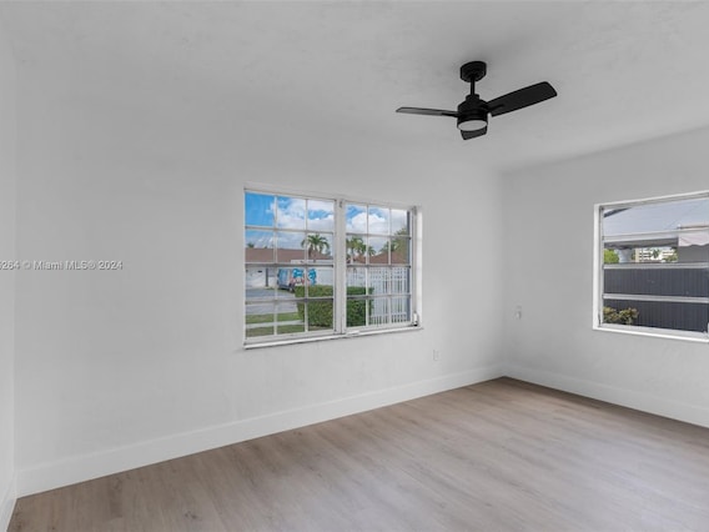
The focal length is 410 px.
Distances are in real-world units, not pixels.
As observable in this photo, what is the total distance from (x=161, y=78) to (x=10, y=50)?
0.79m

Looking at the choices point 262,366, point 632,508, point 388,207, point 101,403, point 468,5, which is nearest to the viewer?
point 468,5

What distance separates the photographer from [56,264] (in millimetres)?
2725

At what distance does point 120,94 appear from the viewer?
2.91 metres

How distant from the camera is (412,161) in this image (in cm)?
446

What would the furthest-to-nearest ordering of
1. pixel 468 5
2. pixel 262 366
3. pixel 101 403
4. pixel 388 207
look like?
pixel 388 207, pixel 262 366, pixel 101 403, pixel 468 5

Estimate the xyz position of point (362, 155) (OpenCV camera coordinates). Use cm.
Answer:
(8, -110, 410)

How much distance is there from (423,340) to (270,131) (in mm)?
2694

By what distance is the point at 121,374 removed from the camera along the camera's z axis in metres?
2.92

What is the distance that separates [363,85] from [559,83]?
1.38 metres

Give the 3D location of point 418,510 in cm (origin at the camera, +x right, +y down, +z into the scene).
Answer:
(38, 144, 241)

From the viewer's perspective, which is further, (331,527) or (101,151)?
(101,151)

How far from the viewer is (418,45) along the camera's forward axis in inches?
94.6

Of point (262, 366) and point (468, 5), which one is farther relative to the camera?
point (262, 366)

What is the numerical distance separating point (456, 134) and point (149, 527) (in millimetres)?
3804

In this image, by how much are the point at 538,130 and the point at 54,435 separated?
4.48 meters

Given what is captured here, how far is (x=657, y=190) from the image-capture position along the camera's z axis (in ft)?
13.1

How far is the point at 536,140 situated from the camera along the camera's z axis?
13.3 ft

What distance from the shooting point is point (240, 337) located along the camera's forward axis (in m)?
3.41

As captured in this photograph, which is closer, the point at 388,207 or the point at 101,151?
the point at 101,151

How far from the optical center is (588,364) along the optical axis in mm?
4518

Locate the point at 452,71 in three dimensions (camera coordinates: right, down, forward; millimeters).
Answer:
(653, -1291, 2717)

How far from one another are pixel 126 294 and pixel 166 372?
2.13 feet
